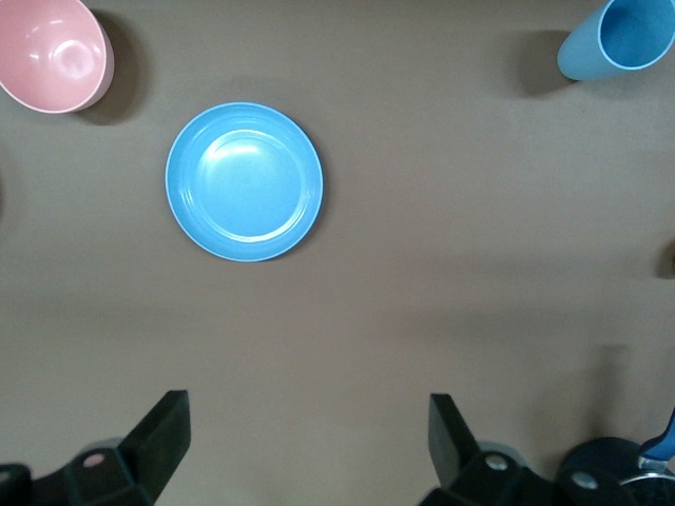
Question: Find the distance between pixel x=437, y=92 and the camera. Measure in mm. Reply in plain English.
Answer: The distance between the camera and pixel x=437, y=92 comes out to 514 mm.

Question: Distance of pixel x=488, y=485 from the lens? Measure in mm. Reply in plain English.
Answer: The distance from the camera to pixel x=488, y=485 is 96 mm.

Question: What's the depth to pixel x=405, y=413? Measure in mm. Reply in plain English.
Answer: The estimated depth of pixel x=405, y=413 from the camera is 597 mm.

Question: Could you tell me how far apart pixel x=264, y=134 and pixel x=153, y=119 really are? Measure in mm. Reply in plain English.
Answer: Straight-line distance, pixel x=264, y=134 to pixel x=153, y=119: 146 mm.

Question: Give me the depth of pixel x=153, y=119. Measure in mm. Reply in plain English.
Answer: From the lens, pixel x=153, y=119 is about 524 mm away.

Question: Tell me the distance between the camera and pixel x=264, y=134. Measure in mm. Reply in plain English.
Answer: From the viewpoint of this photo, pixel x=264, y=134 is 521 mm away.

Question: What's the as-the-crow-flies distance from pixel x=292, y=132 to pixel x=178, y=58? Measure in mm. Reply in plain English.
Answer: Straight-line distance, pixel x=292, y=132 to pixel x=178, y=58: 172 mm.

